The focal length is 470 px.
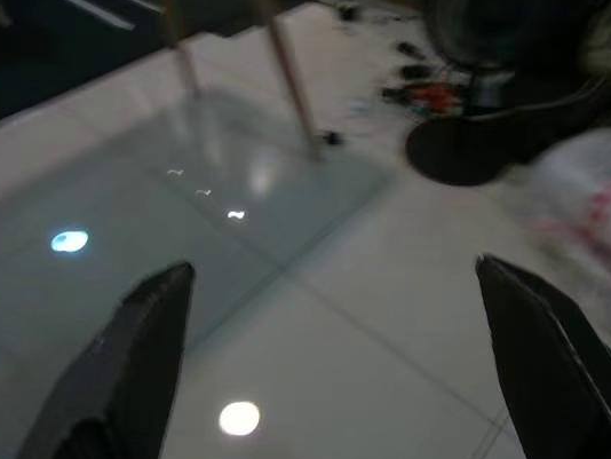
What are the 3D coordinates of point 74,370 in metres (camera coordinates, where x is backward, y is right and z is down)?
(-0.074, -0.036, 0.022)

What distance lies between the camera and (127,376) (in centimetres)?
7.2

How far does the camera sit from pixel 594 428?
6.9cm

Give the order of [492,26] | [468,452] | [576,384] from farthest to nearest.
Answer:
1. [492,26]
2. [468,452]
3. [576,384]

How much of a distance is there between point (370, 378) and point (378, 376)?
1.7 cm

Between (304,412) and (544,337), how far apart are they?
86.2 centimetres

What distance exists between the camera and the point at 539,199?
1.113 metres

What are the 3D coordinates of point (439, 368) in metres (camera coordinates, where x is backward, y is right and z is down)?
(-0.931, 0.265, 0.272)

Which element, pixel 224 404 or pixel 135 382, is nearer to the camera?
pixel 135 382

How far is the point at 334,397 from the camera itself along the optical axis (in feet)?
2.941

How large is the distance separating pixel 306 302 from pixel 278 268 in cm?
11.7

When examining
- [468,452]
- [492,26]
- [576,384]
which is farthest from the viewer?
[492,26]

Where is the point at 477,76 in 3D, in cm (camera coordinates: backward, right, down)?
(-116.8, 43.3, -38.6)

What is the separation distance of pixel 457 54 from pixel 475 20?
0.084 m

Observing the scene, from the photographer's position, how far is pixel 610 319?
0.982 m

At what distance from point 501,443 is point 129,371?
0.925 meters

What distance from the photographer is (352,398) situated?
894mm

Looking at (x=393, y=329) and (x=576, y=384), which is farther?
(x=393, y=329)

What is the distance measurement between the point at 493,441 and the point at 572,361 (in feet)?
2.936

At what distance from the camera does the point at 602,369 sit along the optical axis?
7.3cm

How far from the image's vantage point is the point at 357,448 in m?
0.841

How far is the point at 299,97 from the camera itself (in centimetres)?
121.5
